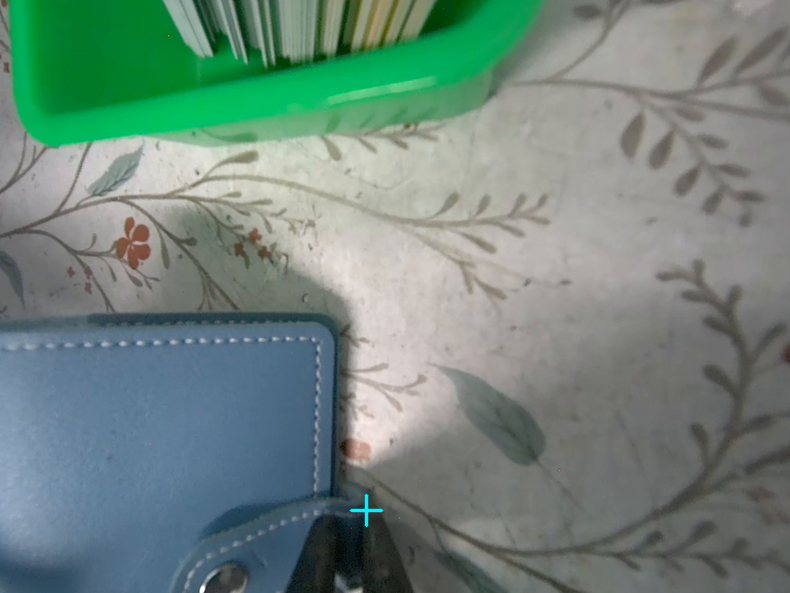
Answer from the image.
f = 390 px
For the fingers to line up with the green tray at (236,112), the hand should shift 1.6 cm to the left.
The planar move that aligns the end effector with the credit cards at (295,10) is 0.9 cm to the left and 10.2 cm up.
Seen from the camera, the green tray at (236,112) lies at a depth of 5.8 cm.
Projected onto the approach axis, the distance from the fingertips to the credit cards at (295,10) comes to 2.6 cm.
